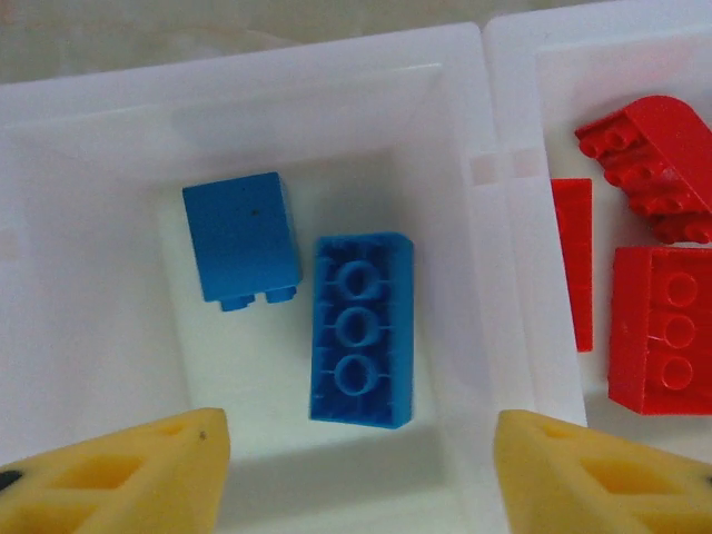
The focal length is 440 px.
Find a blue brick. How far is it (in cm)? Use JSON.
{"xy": [362, 349], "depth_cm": 14.7}
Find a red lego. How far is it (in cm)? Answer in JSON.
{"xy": [572, 194], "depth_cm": 15.8}
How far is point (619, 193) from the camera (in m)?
0.18
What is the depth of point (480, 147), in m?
0.10
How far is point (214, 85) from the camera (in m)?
0.10
